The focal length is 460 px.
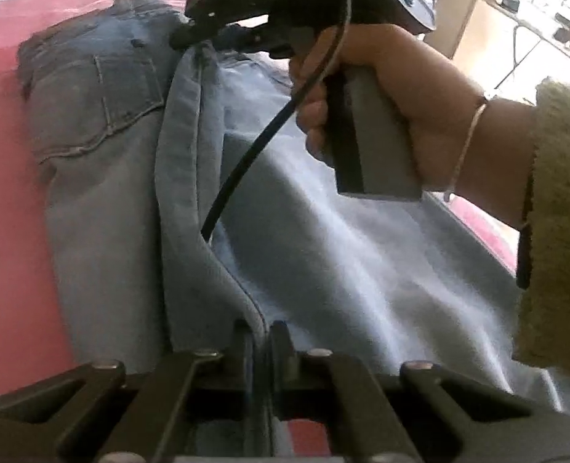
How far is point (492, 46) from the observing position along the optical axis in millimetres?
1615

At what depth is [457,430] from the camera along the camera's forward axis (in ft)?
0.225

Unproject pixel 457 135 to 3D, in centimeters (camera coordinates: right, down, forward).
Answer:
(7.9, -4.3, 19.8)

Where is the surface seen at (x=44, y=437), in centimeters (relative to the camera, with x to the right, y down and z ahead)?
(-3.8, 3.3, 6.2)

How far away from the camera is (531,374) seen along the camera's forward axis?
21.3 cm

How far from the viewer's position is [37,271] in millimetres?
193

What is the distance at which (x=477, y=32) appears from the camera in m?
1.538

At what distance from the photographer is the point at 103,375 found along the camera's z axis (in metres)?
0.087

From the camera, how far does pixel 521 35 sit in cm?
159.0

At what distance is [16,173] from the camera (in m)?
0.232

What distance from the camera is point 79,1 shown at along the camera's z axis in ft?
1.428
